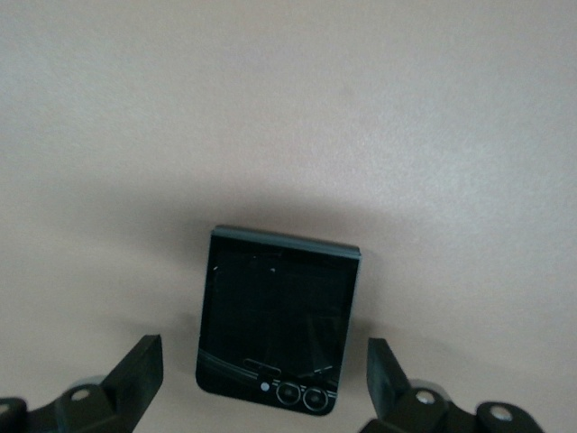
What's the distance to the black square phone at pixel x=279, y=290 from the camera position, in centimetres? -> The camera is 16.5cm from the black square phone at pixel x=279, y=290.
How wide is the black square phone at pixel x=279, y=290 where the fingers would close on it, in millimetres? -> I'd say 70mm.
